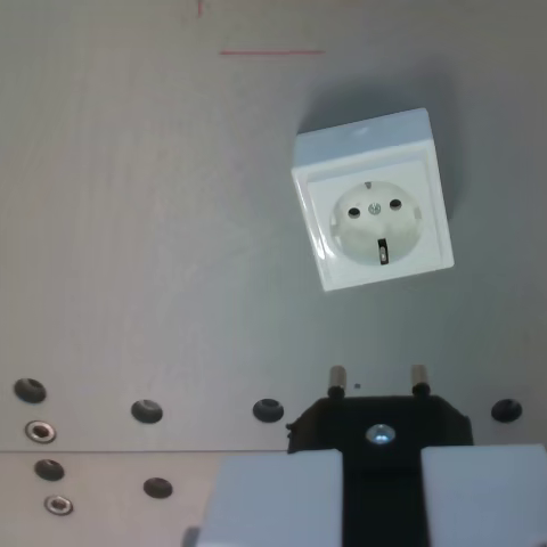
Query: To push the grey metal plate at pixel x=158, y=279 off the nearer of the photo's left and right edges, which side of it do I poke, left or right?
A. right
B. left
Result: A. right
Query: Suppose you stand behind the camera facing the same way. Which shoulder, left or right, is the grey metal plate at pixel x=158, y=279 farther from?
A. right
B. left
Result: A. right
